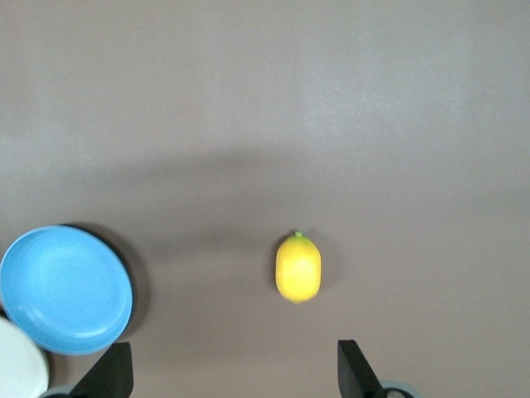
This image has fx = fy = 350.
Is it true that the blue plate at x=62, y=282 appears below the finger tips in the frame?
No

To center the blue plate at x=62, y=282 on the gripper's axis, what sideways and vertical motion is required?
27.5 centimeters to the left, 7.5 centimeters down

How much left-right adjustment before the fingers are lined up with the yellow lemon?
6.1 centimeters to the right

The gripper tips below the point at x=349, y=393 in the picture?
No

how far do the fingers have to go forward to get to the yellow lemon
Approx. 26.5 centimeters

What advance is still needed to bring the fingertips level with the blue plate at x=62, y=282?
Approx. 34.5 centimeters

